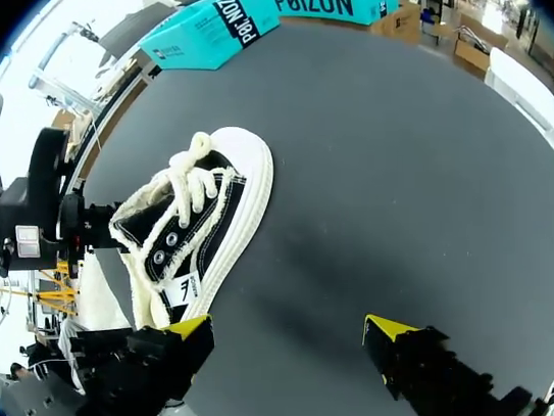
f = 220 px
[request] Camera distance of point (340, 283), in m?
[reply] 0.18 m, roughly.
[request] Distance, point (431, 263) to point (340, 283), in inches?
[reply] 4 in
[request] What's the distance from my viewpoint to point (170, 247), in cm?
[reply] Depth: 16 cm.
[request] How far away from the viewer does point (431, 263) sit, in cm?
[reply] Point (431, 263) sits about 16 cm away.
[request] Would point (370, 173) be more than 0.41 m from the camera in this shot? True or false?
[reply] false
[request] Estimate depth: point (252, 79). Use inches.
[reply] Roughly 13 in from the viewpoint.
